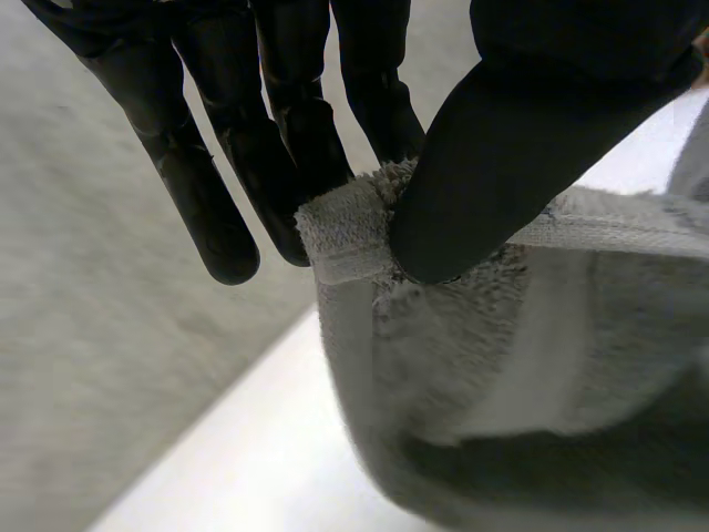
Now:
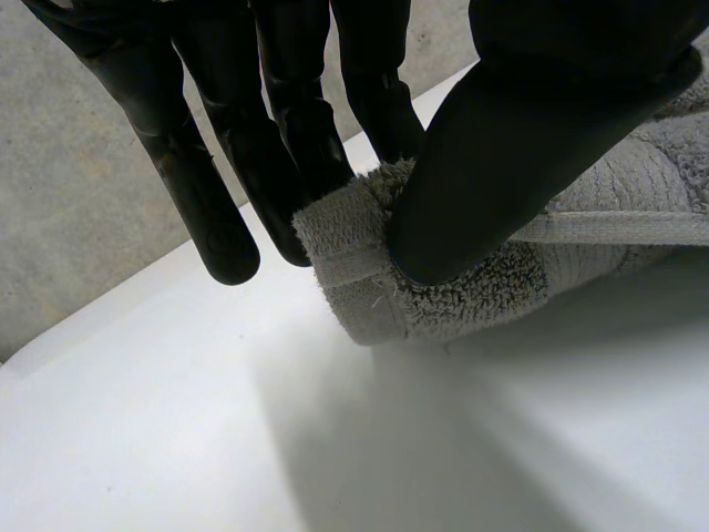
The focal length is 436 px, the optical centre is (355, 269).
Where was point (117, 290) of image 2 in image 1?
out of view
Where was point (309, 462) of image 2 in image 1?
out of view
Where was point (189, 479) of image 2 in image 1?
out of view
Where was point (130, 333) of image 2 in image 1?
out of view
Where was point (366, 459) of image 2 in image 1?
out of view
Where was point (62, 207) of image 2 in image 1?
out of view
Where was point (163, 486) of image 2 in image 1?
out of view
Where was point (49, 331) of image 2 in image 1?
out of view
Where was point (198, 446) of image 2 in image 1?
out of view
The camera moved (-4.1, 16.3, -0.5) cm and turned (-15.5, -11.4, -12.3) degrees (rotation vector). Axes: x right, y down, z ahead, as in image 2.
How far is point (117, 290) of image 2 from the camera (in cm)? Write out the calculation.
Same point in image 1: out of view, so can't triangulate
Depth by eye: about 59.6 cm
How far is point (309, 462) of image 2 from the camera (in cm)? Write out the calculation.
Same point in image 1: out of view, so can't triangulate
Depth by eye: about 18.2 cm
